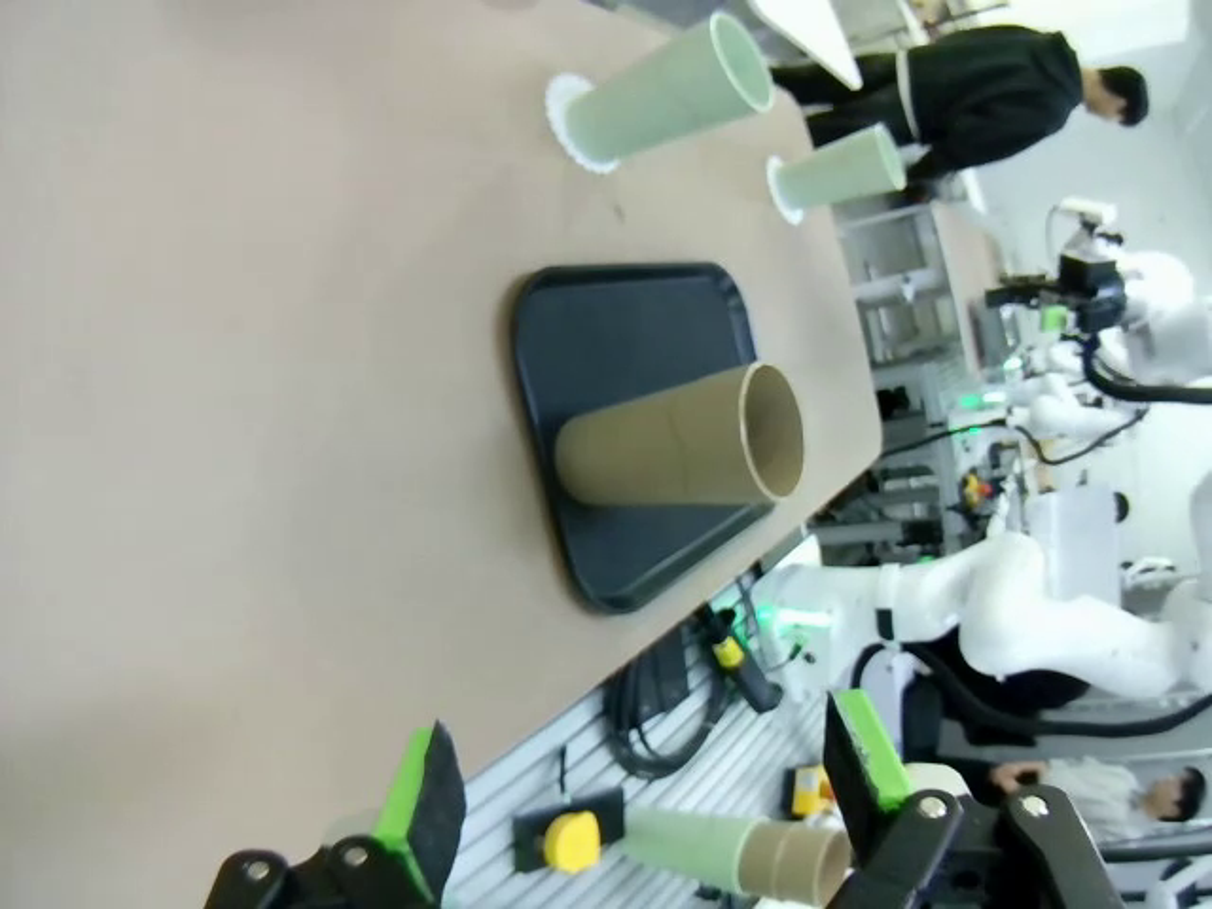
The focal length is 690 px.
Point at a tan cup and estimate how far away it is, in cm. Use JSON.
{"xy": [682, 440], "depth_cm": 40.3}
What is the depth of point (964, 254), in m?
2.09
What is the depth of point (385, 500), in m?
0.38
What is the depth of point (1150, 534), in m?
2.79
